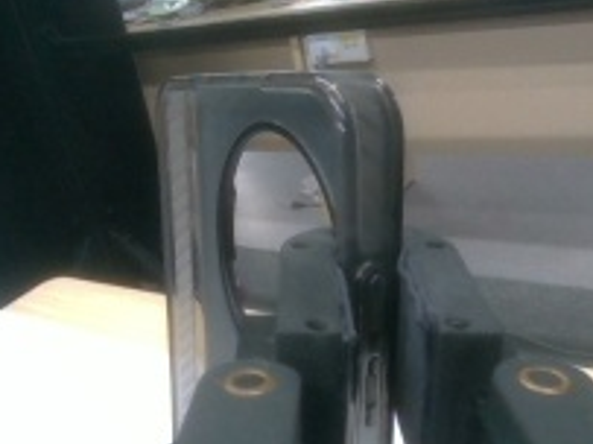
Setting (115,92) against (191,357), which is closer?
(191,357)

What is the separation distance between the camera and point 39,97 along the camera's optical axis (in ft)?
4.930

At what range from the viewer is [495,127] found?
1584 mm

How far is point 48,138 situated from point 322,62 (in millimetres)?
722

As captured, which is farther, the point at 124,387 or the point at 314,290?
the point at 124,387

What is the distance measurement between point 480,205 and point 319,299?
210.0 centimetres

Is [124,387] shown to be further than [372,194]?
Yes

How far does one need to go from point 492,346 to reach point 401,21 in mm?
1503

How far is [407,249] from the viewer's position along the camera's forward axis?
106mm

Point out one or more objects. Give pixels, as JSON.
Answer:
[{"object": "case", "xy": [273, 220]}]

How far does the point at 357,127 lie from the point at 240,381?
0.147 feet

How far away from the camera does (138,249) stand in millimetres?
1642

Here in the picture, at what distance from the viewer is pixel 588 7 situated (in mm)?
1275

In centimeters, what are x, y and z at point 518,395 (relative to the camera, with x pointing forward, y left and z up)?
(6.9, -2.4, -1.9)

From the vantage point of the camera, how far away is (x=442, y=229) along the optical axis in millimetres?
2008

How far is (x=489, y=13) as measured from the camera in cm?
138.2

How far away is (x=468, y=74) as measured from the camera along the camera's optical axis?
1.540m

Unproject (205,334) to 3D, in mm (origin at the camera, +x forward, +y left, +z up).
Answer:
(161, 23, -29)
